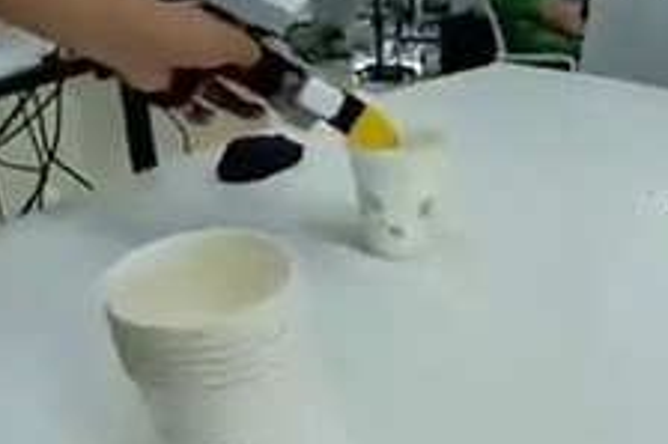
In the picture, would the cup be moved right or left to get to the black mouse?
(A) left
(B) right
(A)
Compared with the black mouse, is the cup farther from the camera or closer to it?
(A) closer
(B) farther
(A)
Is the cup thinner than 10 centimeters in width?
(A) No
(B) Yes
(B)
